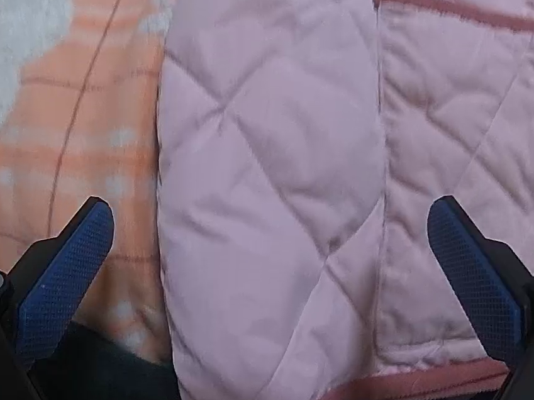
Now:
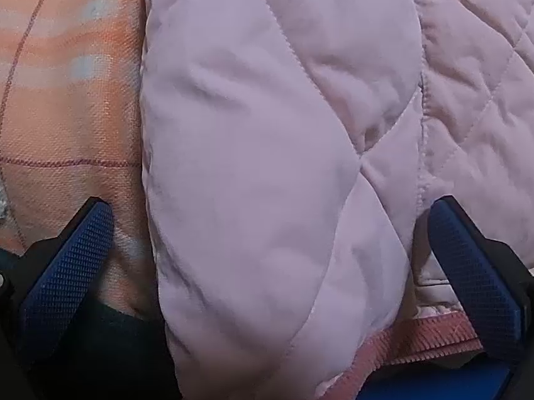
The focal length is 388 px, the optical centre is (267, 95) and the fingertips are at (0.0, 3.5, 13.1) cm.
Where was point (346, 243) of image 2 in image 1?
[306, 327]
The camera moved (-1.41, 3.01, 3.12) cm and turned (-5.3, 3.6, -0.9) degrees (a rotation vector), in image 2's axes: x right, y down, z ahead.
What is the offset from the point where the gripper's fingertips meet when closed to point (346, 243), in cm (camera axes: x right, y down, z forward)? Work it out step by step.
Same point in image 1: (306, 327)
Lens distortion: significant, but it mostly cancels in the depth
Without the rotation = (306, 327) rotated by (5.3, -3.6, 0.9) degrees = (277, 280)
Disparity in x = 277 − 346 = -69 px
Pixels from centre = 277 − 267 = 10 px
Depth = (focal length × move right − pixels from centre × move ahead) / disparity = (388 × (-1.41) − 10 × 3.12) / (-69) = (-547.08 − 31.2) / (-69) = -578.28 / (-69) = 8.4 cm
Right of the camera ≈ 1.8 cm
Down from the camera ≈ 3.4 cm
Offset = (right, down, depth) − fingertips = (1.8, 3.4, 8.4) − (0.0, 3.5, 13.1) = (1.8, -0.1, -4.7) cm
If I closed now, would that point be between the fingertips? maybe
